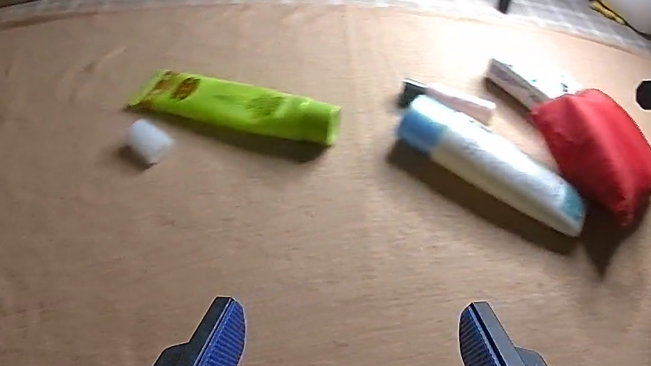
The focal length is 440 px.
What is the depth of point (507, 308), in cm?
24.1
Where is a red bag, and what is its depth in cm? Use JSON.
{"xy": [600, 150], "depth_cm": 26.4}
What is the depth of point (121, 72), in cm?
31.4
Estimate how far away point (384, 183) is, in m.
0.282
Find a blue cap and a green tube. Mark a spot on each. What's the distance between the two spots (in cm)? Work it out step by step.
Blue cap: at (426, 118), depth ≈ 28.4 cm
Green tube: at (217, 101), depth ≈ 28.9 cm
Gap in the image plane ≈ 14.3 cm
Depth gap = 28.9 − 28.4 = 0.5 cm
Straight-line distance = √(gap in the image plane² + depth gap²) = √(14.3² + 0.5²) = 14.3 cm
